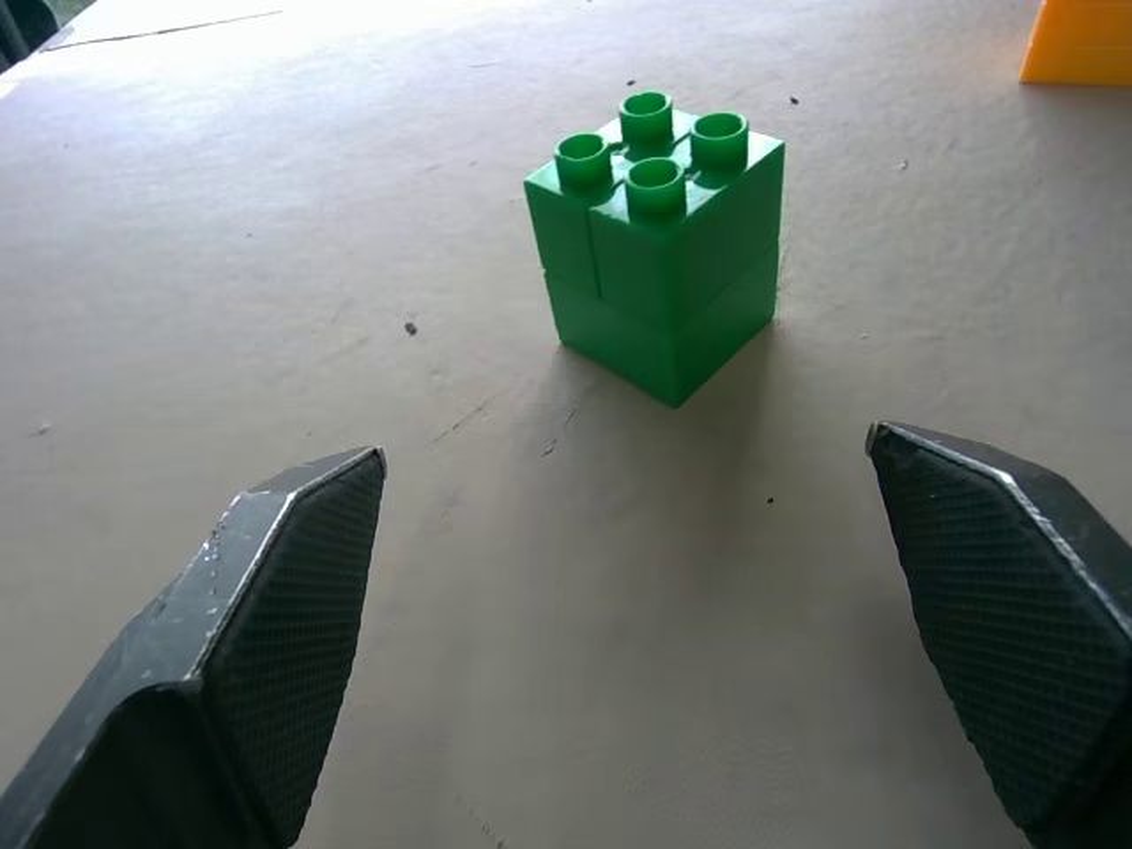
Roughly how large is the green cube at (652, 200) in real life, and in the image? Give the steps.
Real size ≈ 5.5 cm
Opposite edges: (642, 388), (659, 93)
Size in the image = sqrt((659 - 642)^2 + (388 - 93)^2) = 295 px
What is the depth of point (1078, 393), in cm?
12.2
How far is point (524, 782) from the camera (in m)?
0.10
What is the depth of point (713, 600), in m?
0.11
